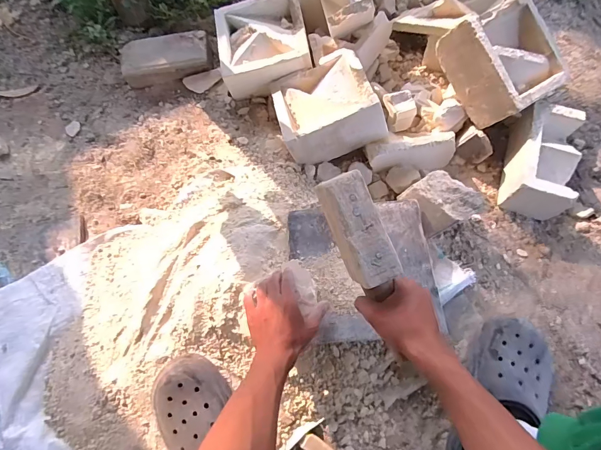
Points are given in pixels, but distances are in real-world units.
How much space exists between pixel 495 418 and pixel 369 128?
1.760 feet

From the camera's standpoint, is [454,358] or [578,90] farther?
[578,90]

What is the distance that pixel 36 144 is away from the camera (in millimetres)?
875

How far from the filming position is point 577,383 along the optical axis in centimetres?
60.1

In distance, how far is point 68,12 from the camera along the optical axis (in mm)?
1033

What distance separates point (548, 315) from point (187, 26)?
1.042 metres

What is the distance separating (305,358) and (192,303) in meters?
0.214

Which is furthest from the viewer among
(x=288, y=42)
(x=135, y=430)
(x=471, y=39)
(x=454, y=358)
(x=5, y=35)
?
(x=5, y=35)

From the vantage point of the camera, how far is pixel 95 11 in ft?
3.078

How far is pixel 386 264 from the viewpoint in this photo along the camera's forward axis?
0.432 meters

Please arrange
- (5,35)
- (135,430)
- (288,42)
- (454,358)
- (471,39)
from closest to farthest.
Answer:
(454,358) < (135,430) < (471,39) < (288,42) < (5,35)

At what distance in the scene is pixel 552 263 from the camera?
69.8 centimetres

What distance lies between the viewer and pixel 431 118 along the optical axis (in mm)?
787

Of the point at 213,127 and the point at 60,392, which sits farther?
the point at 213,127

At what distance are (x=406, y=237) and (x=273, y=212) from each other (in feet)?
0.817

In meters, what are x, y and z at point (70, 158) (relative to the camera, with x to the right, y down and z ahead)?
(-0.532, -0.153, 0.846)

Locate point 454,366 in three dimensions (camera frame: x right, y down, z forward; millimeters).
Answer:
(161, 148, 384)

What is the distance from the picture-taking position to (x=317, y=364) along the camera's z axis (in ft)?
2.018

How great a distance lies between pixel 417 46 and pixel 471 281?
2.016 ft

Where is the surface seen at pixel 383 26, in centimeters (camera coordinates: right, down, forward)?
(19.2, -45.6, 84.4)

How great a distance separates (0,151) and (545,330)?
120.5 centimetres

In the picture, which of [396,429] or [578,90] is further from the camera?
[578,90]

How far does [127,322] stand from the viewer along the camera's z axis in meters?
0.639
